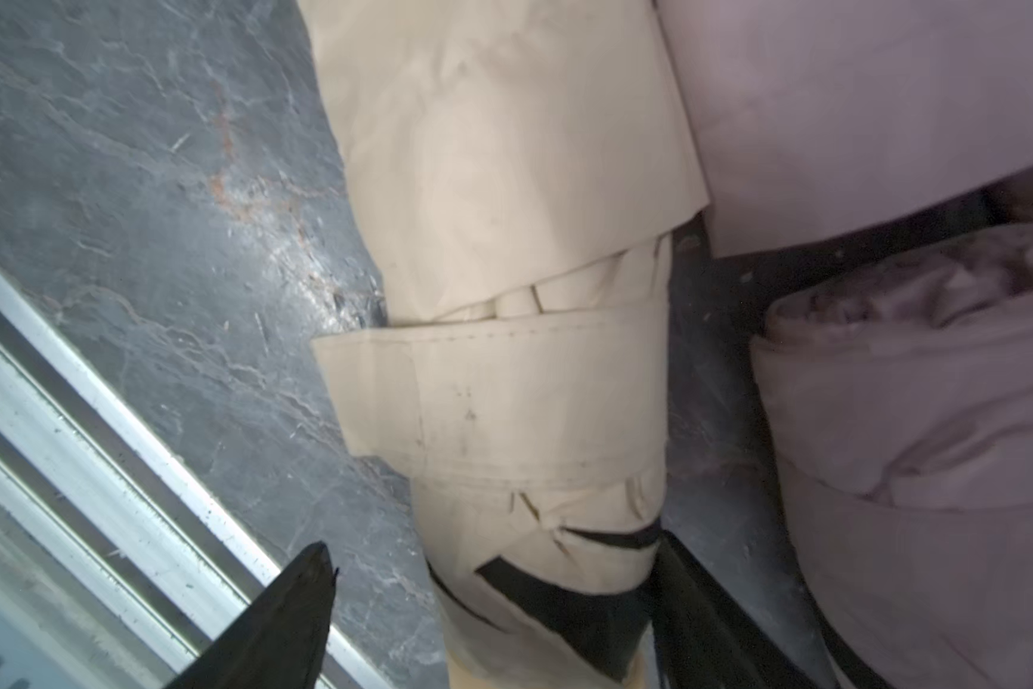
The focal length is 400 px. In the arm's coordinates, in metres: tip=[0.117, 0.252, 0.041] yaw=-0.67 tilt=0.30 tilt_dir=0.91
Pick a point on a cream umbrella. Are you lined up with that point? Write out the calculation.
Cream umbrella: pixel (513, 395)
Spot straight below the gripper: (484, 577)
Offset right in the image ≈ 0.006 m
Offset up in the image ≈ 0.046 m
Image right, in the arm's axes = (cos(yaw), sin(yaw)) = (cos(-0.67), sin(-0.67)) = (0.784, -0.621)
Image up, in the arm's axes = (-sin(yaw), cos(yaw)) = (0.621, 0.784)
Move = offset right × image right + offset up × image up = 0.006 × (0.784, -0.621) + 0.046 × (0.621, 0.784) = (0.033, 0.032) m
New position = tip + move = (0.117, 0.252) + (0.033, 0.032) = (0.150, 0.284) m
Length of the move = √(0.033² + 0.032²) = 0.046 m
Lined up (within 0.02 m)? 0.046 ≥ 0.02, so no
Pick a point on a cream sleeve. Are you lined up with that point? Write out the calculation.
Cream sleeve: pixel (476, 125)
Spot straight below the gripper: (484, 577)
Offset right in the image ≈ -0.002 m
Offset up in the image ≈ 0.089 m
Image right, in the arm's axes = (cos(yaw), sin(yaw)) = (cos(-0.67), sin(-0.67)) = (0.784, -0.621)
Image up, in the arm's axes = (-sin(yaw), cos(yaw)) = (0.621, 0.784)
Move = offset right × image right + offset up × image up = -0.002 × (0.784, -0.621) + 0.089 × (0.621, 0.784) = (0.054, 0.071) m
New position = tip + move = (0.117, 0.252) + (0.054, 0.071) = (0.171, 0.323) m
Length of the move = √(0.054² + 0.071²) = 0.089 m
Lined up (within 0.02 m)? 0.089 ≥ 0.02, so no
